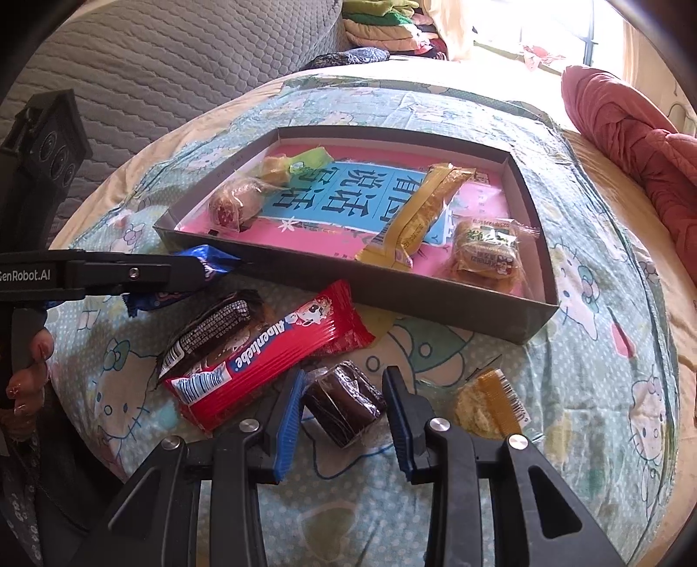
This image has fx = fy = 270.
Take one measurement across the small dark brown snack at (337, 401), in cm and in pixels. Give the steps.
Actual size ≈ 2.7 cm
Opposite edges: (317, 420), (366, 377)
Apparent size = √((366 − 317)² + (420 − 377)²) = 65 px
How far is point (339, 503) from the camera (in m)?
0.10
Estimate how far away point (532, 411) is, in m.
0.11
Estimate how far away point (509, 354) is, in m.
0.13
